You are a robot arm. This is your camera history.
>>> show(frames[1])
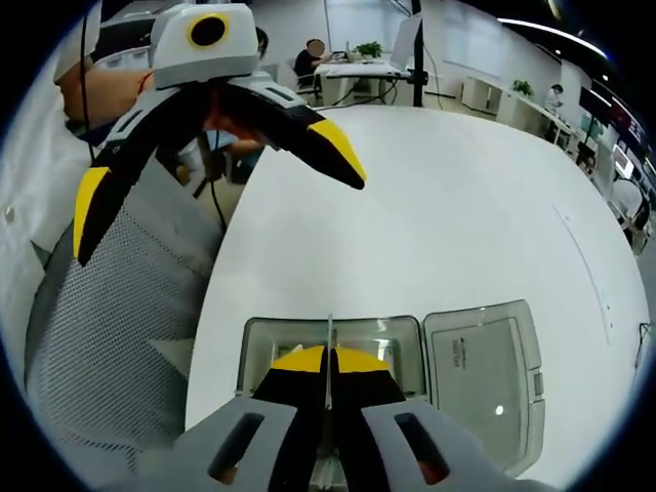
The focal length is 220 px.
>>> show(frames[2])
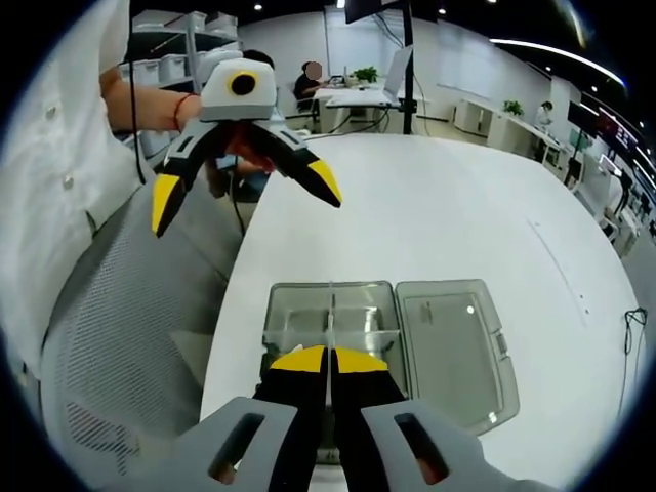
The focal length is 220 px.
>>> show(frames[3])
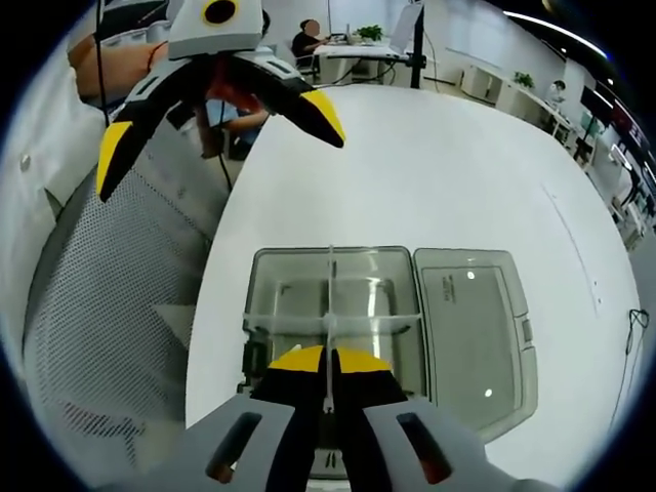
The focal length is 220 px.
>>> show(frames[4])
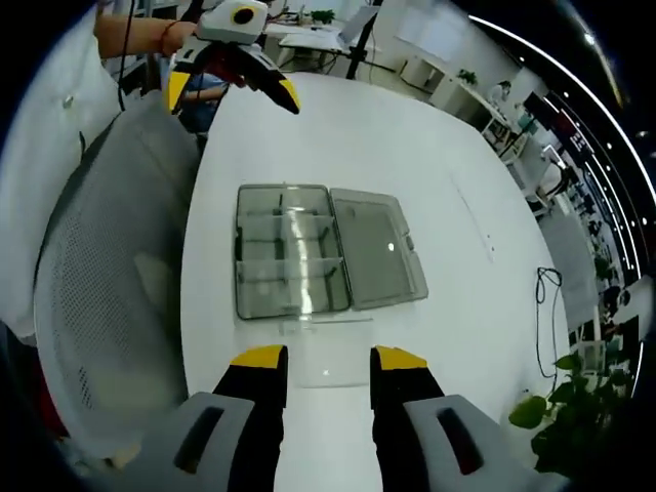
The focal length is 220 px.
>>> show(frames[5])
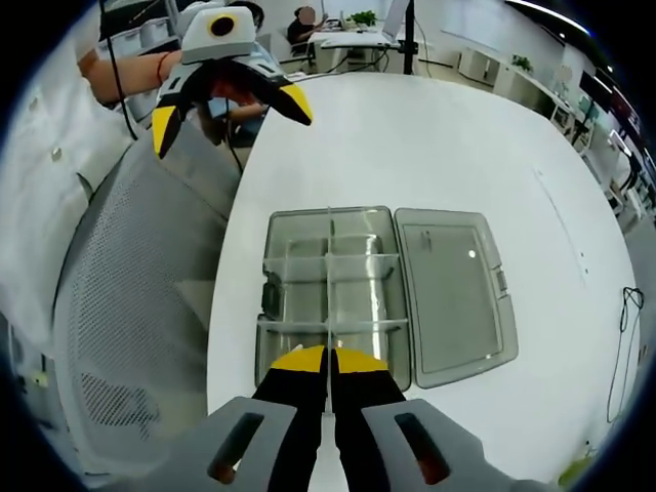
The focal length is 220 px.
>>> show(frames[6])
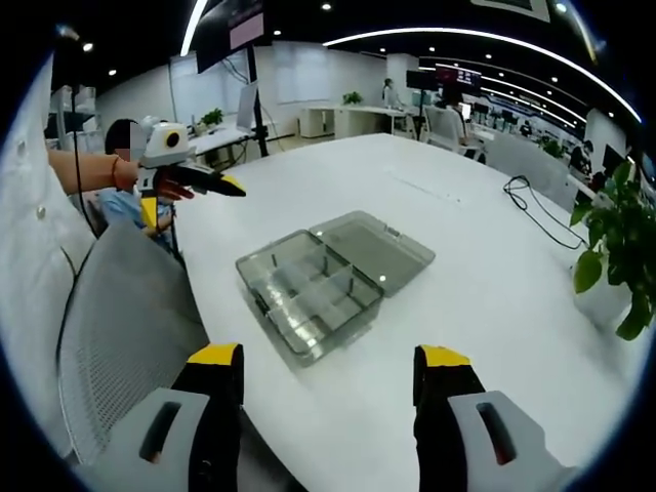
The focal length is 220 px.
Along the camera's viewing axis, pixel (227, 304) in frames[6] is 27 cm out.
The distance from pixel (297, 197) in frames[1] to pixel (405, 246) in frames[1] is 15 cm.
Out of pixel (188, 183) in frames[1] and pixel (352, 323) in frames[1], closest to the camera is pixel (352, 323) in frames[1].
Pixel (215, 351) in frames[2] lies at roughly 20 cm from the camera.
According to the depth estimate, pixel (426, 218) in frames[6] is 41 cm from the camera.
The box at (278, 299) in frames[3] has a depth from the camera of 18 cm.
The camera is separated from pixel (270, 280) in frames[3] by 17 cm.
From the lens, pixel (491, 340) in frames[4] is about 29 cm away.
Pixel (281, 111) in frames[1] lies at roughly 11 cm from the camera.
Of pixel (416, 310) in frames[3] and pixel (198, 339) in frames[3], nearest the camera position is pixel (416, 310) in frames[3].
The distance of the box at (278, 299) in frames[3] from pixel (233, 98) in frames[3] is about 19 cm.
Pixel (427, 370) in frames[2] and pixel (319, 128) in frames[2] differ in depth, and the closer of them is pixel (427, 370) in frames[2].
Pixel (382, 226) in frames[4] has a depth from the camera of 30 cm.
